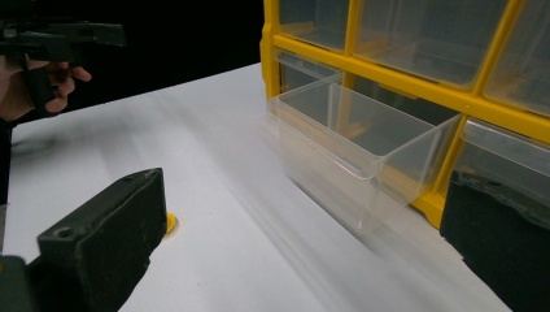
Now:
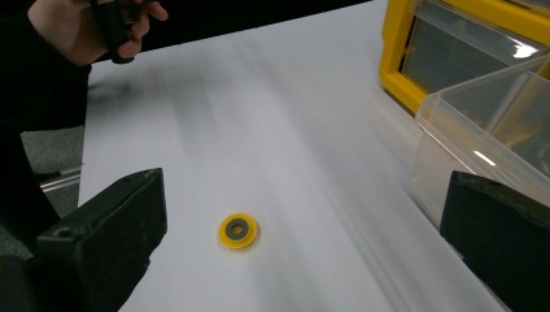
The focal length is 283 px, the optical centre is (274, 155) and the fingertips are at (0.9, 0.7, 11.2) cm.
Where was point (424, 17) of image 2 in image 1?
[283, 62]
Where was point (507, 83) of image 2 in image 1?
[325, 92]
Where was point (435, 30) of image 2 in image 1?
[293, 70]
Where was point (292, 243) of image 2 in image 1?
[205, 226]
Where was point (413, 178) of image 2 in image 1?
[287, 164]
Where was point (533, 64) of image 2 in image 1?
[335, 78]
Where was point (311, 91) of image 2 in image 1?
[219, 125]
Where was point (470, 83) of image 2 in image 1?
[297, 90]
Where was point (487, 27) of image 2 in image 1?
[314, 63]
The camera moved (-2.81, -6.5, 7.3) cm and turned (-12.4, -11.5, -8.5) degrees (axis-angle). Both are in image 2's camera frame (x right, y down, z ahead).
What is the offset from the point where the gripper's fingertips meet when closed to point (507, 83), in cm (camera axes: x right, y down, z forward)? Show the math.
Match in image 1: (325, 92)
Lens distortion: small
Corrected for the turn = (325, 92) rotated by (12.4, 11.5, 8.5) degrees = (409, 31)
Parallax in x = 409 - 507 = -98 px
Pixels from centre = 409 - 274 = 135 px
Depth = (focal length × move right - pixels from centre × move ahead) / parallax = (283 × (-2.81) - 135 × 7.3) / (-98) = (-795.23 - 985.5) / (-98) = -1780.73 / (-98) = 18.2 cm
Right of the camera ≈ 15.2 cm
Down from the camera ≈ -4.7 cm
From the fingertips = (right, down, depth) - fingertips = (15.2, -4.7, 18.2) - (0.9, 0.7, 11.2) = (14.3, -5.4, 7.0) cm
Between the fingers? no
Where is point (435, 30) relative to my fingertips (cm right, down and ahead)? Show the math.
Match in image 1: (293, 70)
Lens distortion: small
Corrected for the turn = (293, 70) rotated by (12.4, 11.5, 8.5) degrees = (376, 1)
Parallax in x = 376 - 435 = -59 px
Pixels from centre = 376 - 274 = 102 px
Depth = (focal length × move right - pixels from centre × move ahead) / parallax = (283 × (-2.81) - 102 × 7.3) / (-59) = (-795.23 - 744.6) / (-59) = -1539.83 / (-59) = 26.1 cm
Right of the camera ≈ 15.0 cm
Down from the camera ≈ -11.7 cm
From the fingertips = (right, down, depth) - fingertips = (15.0, -11.7, 26.1) - (0.9, 0.7, 11.2) = (14.1, -12.4, 14.9) cm
Between the fingers? no
